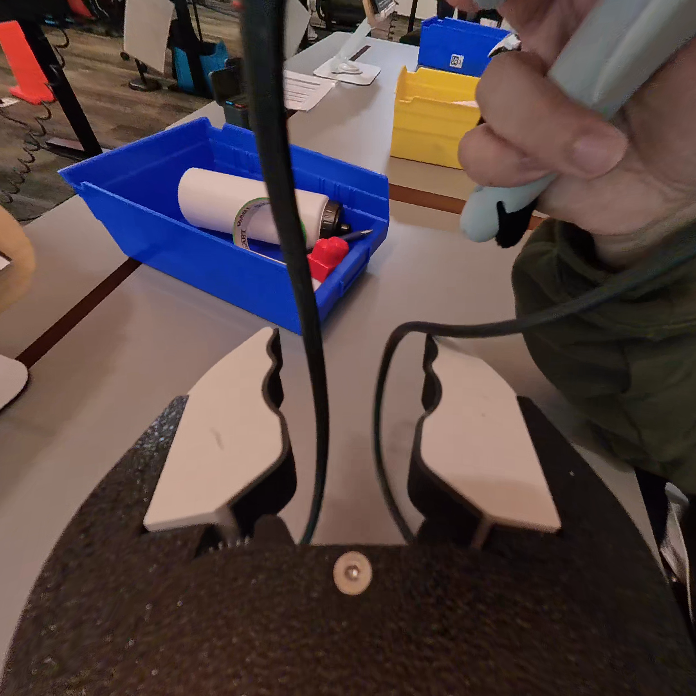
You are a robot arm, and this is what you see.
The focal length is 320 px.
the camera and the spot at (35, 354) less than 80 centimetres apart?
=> Yep
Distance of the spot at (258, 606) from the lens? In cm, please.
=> 4.5
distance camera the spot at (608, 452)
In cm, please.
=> 29.9
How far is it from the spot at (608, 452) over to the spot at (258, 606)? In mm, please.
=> 375
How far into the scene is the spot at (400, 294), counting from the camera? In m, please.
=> 0.414
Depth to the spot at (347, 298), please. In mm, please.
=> 401
